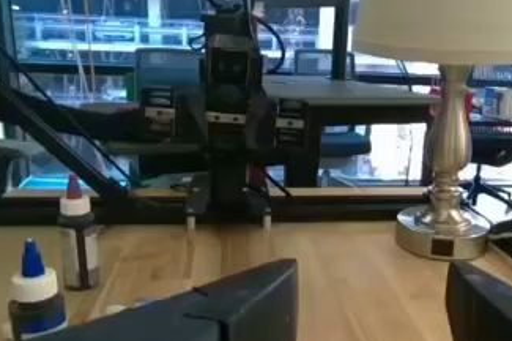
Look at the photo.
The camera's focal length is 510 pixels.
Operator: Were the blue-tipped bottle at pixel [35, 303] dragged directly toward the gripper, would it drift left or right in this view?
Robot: right
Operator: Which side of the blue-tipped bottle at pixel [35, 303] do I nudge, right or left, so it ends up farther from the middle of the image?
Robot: right
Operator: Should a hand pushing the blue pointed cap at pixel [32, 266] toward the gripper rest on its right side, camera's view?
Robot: no
